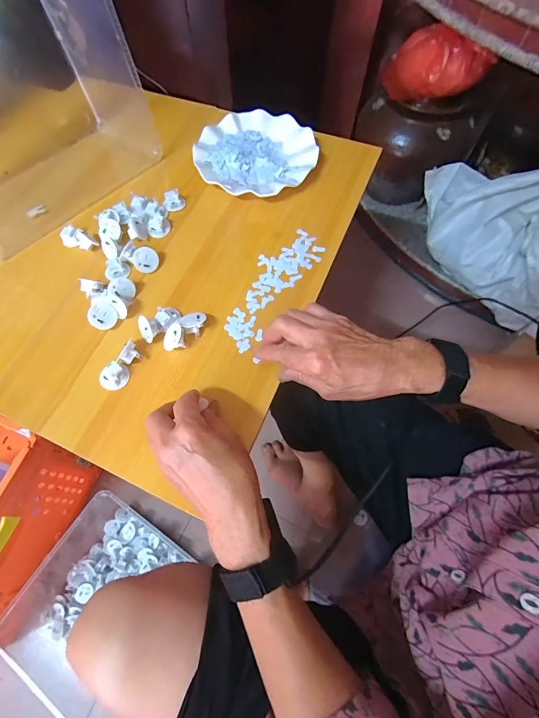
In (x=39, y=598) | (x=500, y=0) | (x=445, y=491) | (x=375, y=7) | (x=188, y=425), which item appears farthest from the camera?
(x=375, y=7)

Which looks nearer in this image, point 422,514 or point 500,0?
point 422,514

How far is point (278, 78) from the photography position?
3.429 ft

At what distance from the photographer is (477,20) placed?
0.649 m

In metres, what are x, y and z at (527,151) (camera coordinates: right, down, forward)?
(0.751, -0.612, 1.107)

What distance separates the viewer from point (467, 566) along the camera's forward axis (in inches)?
13.49

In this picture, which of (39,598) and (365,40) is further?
(365,40)

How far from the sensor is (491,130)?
1069mm

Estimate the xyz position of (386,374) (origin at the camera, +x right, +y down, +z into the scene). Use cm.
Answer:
(10.2, 1.4, 32.6)

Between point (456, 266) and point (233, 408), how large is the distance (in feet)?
2.679

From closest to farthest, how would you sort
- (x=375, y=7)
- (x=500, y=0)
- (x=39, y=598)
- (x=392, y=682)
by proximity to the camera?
(x=392, y=682)
(x=500, y=0)
(x=39, y=598)
(x=375, y=7)

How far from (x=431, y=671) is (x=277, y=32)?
1267 millimetres

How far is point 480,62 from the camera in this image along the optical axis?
2.676ft

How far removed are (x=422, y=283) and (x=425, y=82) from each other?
0.499 m

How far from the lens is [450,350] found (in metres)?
0.342

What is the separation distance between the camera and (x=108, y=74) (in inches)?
26.35

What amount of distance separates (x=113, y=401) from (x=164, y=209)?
11.37 inches

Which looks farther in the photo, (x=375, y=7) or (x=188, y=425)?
(x=375, y=7)

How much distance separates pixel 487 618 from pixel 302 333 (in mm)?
269

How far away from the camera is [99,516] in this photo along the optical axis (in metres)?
0.733

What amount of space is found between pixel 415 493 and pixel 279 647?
0.754 ft

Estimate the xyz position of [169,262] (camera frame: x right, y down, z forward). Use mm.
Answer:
(-141, -131, 464)

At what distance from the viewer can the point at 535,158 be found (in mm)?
1120
